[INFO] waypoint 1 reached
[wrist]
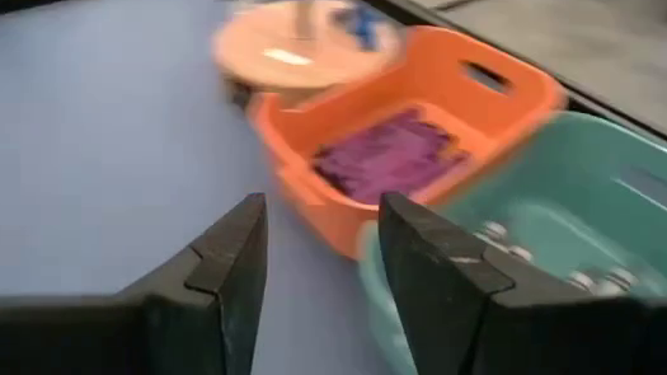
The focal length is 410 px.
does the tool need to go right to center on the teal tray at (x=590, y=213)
yes
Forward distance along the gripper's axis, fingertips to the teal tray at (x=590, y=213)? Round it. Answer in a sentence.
Along the tool axis, the teal tray at (x=590, y=213) sits beyond the tool tip by 4 in.
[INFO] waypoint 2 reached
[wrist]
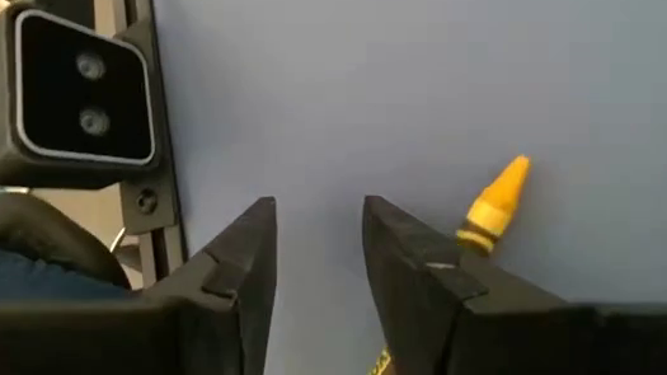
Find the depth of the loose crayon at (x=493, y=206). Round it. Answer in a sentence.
The loose crayon at (x=493, y=206) is at a depth of 4 in.
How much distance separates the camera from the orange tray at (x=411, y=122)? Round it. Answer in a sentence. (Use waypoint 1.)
From where the picture was taken, the orange tray at (x=411, y=122) is about 11 in away.
